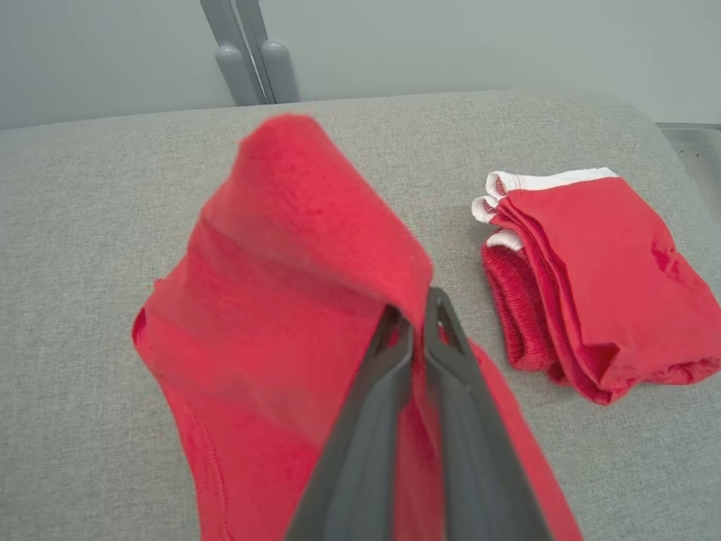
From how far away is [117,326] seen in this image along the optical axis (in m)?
0.262

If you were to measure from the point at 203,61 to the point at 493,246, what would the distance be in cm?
55.4

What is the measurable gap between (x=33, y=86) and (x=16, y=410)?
0.571 m

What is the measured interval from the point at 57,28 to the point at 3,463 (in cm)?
55.3

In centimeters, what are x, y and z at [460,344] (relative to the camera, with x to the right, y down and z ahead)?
(2.2, 1.6, 7.8)

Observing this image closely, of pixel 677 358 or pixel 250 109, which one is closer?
pixel 677 358

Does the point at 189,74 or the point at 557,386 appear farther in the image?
the point at 189,74

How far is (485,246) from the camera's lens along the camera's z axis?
0.244 metres

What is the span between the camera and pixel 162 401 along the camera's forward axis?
0.243 meters

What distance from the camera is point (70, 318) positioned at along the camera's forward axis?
10.45 inches

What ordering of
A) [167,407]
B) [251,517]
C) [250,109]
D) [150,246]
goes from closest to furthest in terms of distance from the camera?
[251,517], [167,407], [150,246], [250,109]

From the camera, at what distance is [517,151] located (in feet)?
1.064

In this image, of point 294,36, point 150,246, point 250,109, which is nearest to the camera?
point 150,246

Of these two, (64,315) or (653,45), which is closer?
(64,315)

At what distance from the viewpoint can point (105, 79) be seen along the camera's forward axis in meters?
0.588

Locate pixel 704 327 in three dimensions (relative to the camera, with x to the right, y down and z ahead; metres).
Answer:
(0.238, 0.040, 0.228)

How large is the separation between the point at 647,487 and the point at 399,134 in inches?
13.02

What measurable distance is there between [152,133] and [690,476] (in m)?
0.501

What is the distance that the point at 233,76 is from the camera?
605 mm

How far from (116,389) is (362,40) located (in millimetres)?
554

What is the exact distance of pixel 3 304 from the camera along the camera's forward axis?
0.272 meters

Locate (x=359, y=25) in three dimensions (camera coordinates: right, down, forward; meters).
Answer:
(-0.002, -0.361, 0.541)

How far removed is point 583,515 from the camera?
0.217 metres
